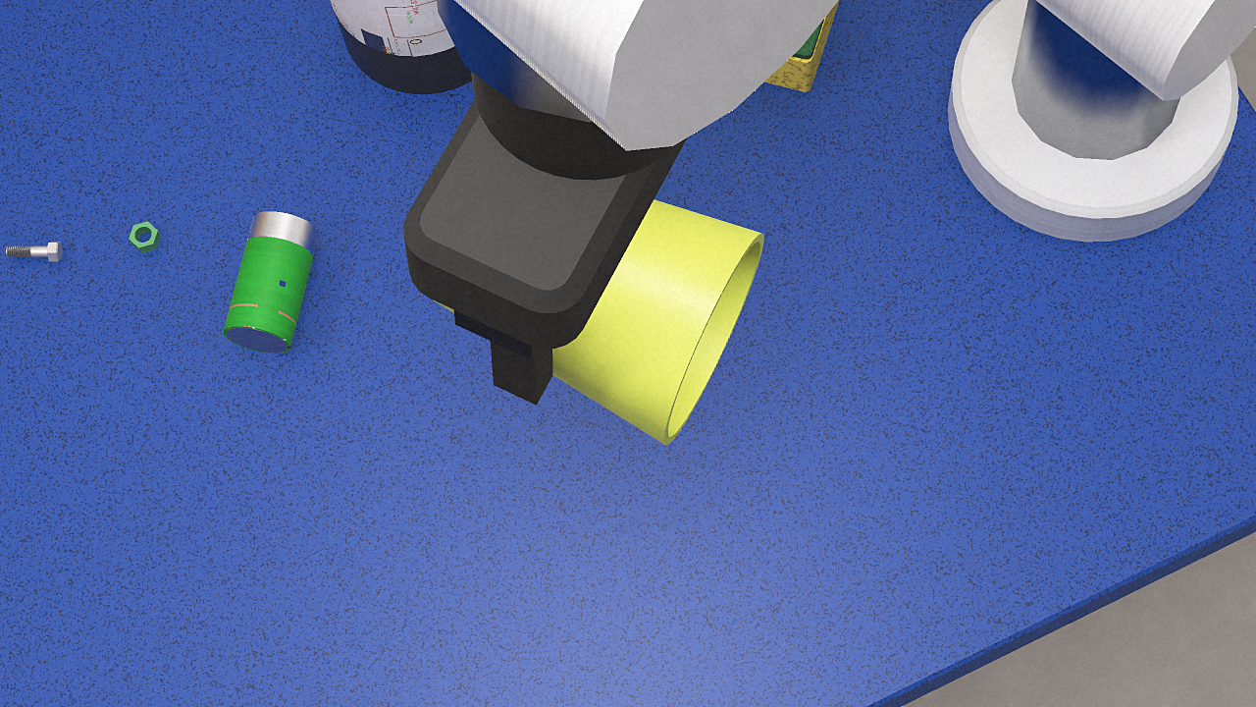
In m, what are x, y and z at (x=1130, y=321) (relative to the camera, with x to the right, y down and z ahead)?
(0.240, -0.015, 1.112)

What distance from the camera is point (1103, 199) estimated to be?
1098mm

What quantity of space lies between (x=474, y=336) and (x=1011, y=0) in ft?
1.015

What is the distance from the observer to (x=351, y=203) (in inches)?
45.55

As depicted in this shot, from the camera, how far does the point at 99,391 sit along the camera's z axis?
112.7 centimetres

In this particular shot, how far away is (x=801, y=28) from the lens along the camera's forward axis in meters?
0.565

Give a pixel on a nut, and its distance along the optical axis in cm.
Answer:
(139, 232), 115.4 cm

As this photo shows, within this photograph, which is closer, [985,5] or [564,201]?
[564,201]

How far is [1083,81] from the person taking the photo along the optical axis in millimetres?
1042

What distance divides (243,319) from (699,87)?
59.6 centimetres

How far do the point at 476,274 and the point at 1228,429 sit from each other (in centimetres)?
56.3

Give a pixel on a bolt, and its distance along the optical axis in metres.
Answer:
[37,251], 1.148 metres

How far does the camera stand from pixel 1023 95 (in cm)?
109.8

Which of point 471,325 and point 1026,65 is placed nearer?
point 471,325

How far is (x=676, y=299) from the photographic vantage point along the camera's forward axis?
0.734 metres

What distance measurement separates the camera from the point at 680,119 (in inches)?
21.49

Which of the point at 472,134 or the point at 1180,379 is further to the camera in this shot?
the point at 1180,379

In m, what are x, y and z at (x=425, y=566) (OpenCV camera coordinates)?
(-0.094, 0.099, 1.086)

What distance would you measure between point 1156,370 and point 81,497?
513 millimetres
